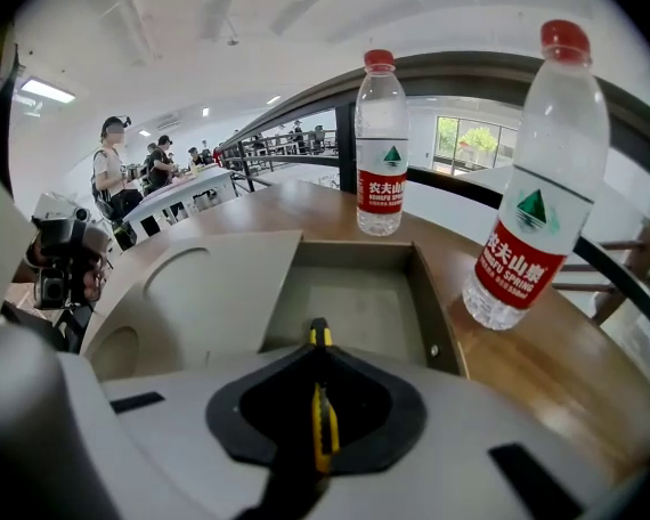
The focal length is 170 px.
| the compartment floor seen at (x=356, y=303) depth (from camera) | 156 millimeters |
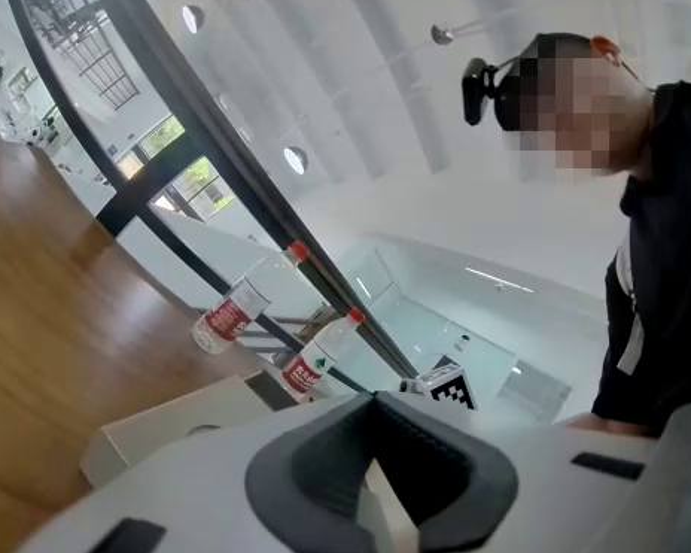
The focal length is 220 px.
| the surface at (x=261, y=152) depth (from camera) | 6126 millimeters |
